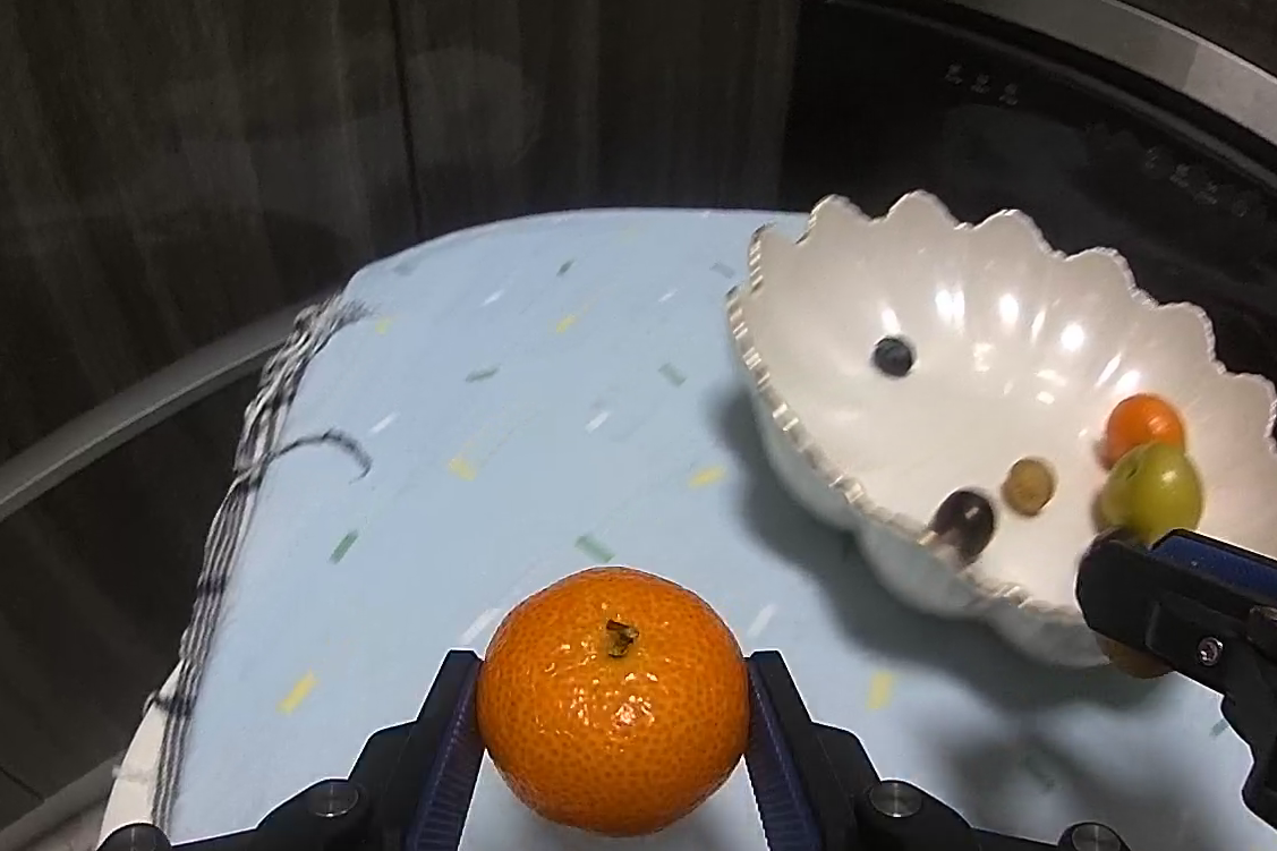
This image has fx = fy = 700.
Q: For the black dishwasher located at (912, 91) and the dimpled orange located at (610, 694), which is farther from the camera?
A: The black dishwasher
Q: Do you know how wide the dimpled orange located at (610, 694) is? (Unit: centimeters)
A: 4.3cm
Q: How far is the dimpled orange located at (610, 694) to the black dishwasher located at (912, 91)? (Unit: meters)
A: 0.637m
